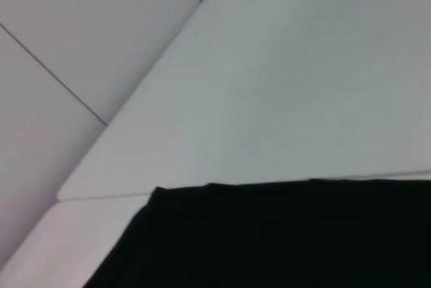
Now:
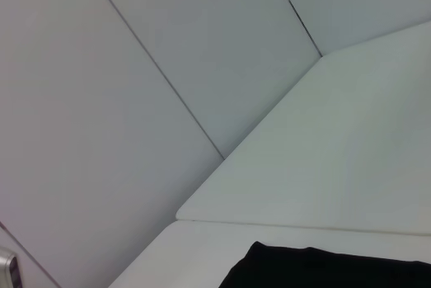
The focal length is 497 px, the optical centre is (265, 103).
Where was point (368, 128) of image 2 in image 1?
[254, 74]
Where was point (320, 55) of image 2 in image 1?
[200, 0]
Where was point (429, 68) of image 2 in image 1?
[309, 3]
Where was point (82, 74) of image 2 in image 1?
out of view
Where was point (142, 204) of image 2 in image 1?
[17, 190]
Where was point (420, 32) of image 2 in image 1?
out of view
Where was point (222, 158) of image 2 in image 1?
[104, 124]
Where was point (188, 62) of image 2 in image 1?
[45, 22]
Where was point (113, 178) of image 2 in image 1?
out of view
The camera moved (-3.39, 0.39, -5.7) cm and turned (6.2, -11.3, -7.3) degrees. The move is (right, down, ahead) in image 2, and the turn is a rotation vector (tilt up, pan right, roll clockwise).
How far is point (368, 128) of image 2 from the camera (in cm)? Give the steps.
Match in image 1: (254, 74)
Lens distortion: small
Corrected for the turn = (254, 74) rotated by (-6.2, 11.3, 7.3) degrees = (353, 133)
Shift in x = 353 - 368 = -15 px
Pixels from centre = 353 - 265 = 88 px
Depth = (focal length * move right - pixels from centre * move ahead) / shift = (497 * (-3.39) - 88 * (-5.7)) / (-15) = (-1684.83 - (-501.6)) / (-15) = -1183.23 / (-15) = 78.9 cm
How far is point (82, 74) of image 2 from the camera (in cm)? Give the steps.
Match in image 1: out of view, so can't triangulate
Depth by eye: about 89.5 cm
